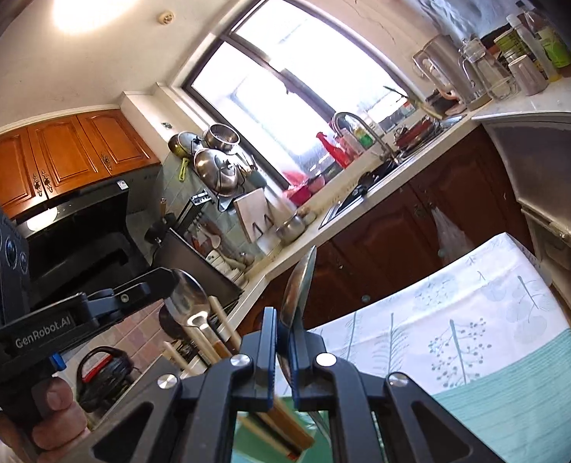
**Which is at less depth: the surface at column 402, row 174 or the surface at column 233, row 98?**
the surface at column 402, row 174

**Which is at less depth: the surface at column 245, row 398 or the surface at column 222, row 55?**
the surface at column 245, row 398

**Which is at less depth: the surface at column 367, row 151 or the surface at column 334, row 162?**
the surface at column 367, row 151

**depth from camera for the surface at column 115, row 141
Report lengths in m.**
1.028 m

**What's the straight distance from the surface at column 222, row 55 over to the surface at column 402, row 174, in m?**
1.628 m

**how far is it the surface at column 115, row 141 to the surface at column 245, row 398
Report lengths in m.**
1.484 m

